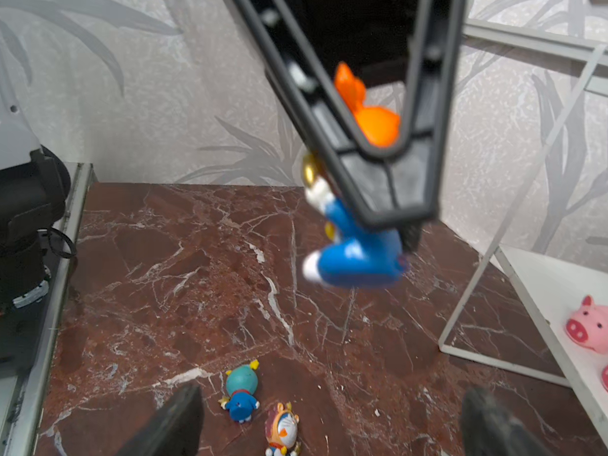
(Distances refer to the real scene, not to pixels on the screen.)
Q: distance between the point at x=558, y=26 and the point at x=338, y=367? No need to be exact. Reply in plain English.
Going straight from the point at x=558, y=26 to the point at x=338, y=367 covers 68 centimetres.

How far does the point at x=558, y=26 lie from the point of view of this shot? No need to be exact. Reply in plain English.
The camera sees the point at x=558, y=26 at a depth of 56 centimetres.

What's the distance to the point at x=338, y=367 from the camera position? No need to be exact. Reply in plain English.
The camera's distance to the point at x=338, y=367 comes out to 40 centimetres.

In this picture, how far from the camera is the point at x=61, y=267? No need to be exact. Reply in plain English.
The point at x=61, y=267 lies at roughly 43 centimetres from the camera.

Under 20 centimetres from the camera, the point at x=217, y=325?
No

Looking at this photo, would you say the point at x=66, y=391 is nearer to the camera than the point at x=462, y=334?
Yes

How much is the distance from the point at x=462, y=334 to the point at x=61, y=267? No need to be exact. Reply in plain English.
Straight-line distance, the point at x=462, y=334 to the point at x=61, y=267: 54 centimetres.

Length of the straight line joining the point at x=66, y=391 and the point at x=150, y=170? No need to be exact. Reply in plain English.
The direct distance between the point at x=66, y=391 and the point at x=150, y=170 works out to 46 centimetres.

